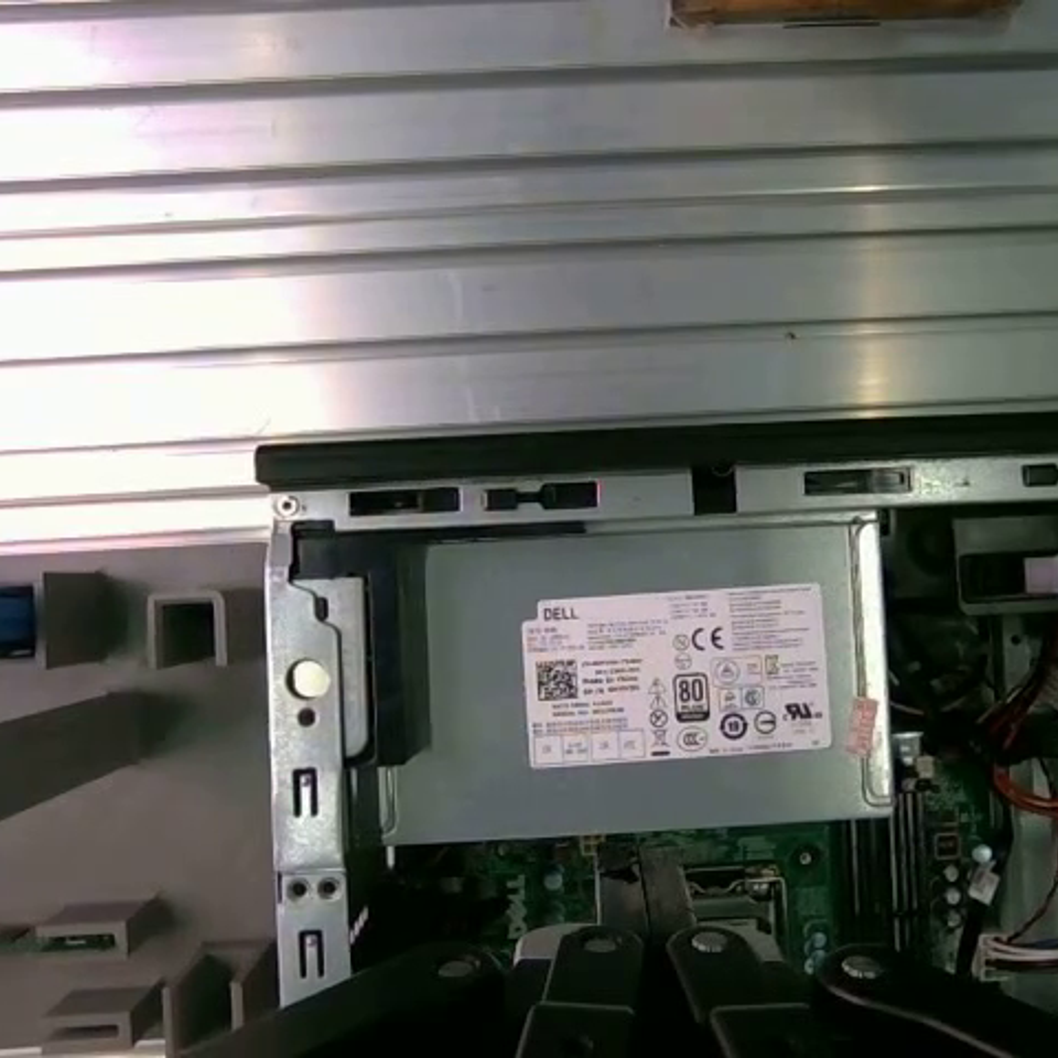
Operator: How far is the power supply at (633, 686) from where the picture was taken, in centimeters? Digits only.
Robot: 22.1
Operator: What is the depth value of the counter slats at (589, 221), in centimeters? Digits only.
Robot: 38.6
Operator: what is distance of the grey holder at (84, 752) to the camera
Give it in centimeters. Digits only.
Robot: 32.7
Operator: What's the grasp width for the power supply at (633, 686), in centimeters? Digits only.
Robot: 7.5
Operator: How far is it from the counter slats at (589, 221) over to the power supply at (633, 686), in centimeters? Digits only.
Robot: 24.3
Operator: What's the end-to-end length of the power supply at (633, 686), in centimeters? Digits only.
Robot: 11.6
